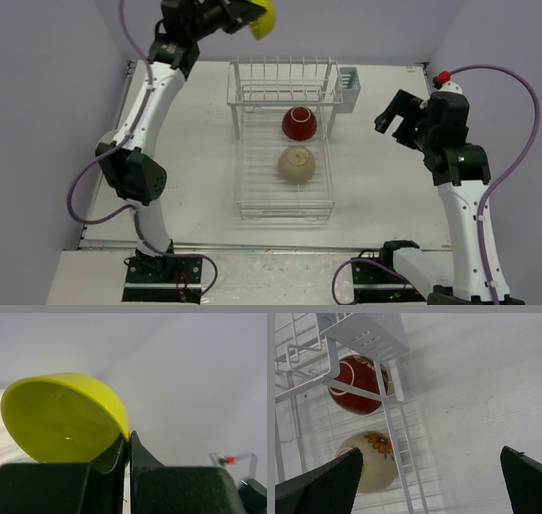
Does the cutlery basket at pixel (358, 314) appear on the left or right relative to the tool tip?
Left
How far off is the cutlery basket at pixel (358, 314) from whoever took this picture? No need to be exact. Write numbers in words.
Twenty-two centimetres
